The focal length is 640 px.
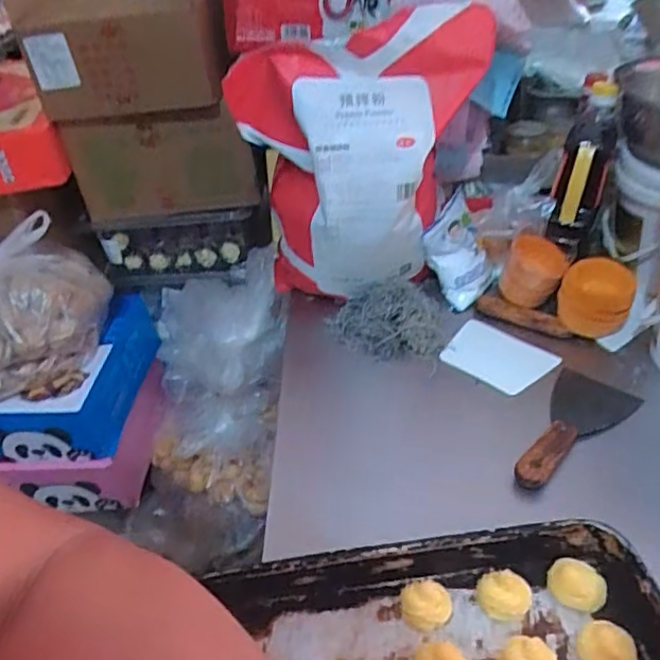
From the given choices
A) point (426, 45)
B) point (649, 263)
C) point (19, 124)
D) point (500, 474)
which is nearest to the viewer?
point (426, 45)

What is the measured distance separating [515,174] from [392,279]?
9.13 inches

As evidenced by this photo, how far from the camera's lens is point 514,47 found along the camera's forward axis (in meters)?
0.755

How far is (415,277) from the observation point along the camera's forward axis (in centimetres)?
84.7

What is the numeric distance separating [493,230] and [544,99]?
0.255m

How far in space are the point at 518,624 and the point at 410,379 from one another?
0.321 m

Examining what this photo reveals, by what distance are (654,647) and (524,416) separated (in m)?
0.275

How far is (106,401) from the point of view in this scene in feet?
3.643

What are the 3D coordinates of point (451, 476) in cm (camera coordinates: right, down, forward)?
(14.1, 17.0, 73.7)

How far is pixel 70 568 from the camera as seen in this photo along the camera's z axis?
0.249 m

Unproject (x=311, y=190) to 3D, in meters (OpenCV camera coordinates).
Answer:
(-0.022, -0.165, 0.752)

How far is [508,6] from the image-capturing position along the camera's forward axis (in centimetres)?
91.2

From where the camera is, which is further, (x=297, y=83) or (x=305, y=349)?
(x=305, y=349)

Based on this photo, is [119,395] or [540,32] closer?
[540,32]

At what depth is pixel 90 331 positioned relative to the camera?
97.2 cm

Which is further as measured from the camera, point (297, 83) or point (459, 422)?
point (459, 422)

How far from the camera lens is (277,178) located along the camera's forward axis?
770 millimetres

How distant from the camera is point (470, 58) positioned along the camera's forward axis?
0.660 m

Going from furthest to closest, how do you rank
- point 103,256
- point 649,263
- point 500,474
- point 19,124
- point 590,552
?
point 103,256 → point 19,124 → point 649,263 → point 500,474 → point 590,552

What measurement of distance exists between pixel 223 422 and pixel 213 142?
0.436 m

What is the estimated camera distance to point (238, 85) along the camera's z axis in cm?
69.2

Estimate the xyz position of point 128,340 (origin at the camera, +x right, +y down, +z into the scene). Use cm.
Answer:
(-34.7, 1.7, 109.8)

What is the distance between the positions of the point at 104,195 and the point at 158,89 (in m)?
0.215
